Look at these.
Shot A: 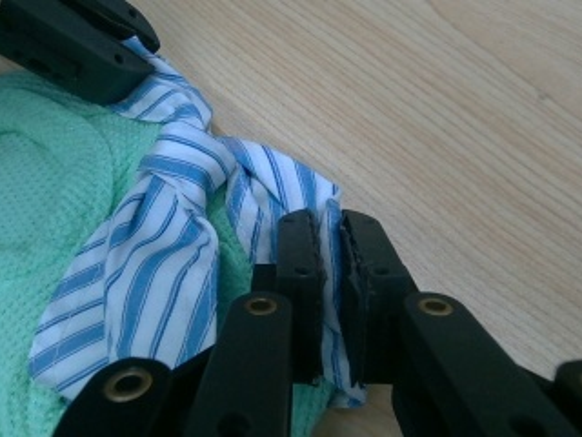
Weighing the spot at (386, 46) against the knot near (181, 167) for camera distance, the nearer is the knot near (181, 167).
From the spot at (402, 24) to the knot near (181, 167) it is 97 millimetres.
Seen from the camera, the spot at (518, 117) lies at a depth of 122 millimetres.
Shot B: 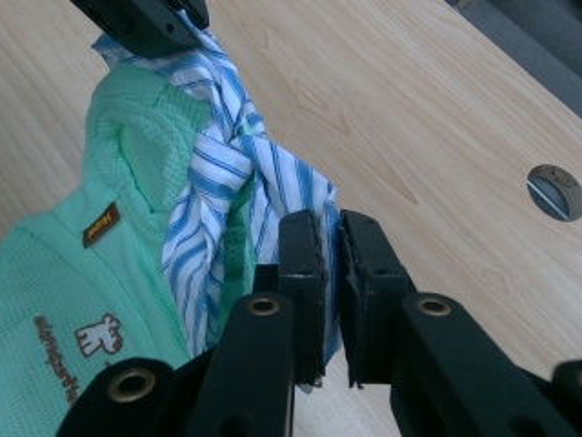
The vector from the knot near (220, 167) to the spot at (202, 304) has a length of 34 millimetres.
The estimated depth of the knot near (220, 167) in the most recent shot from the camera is 99 millimetres.
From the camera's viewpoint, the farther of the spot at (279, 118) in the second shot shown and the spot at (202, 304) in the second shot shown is the spot at (279, 118) in the second shot shown.
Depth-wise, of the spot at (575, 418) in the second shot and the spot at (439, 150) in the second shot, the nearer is the spot at (575, 418) in the second shot.
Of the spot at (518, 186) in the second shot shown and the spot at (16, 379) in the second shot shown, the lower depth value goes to the spot at (16, 379) in the second shot shown.
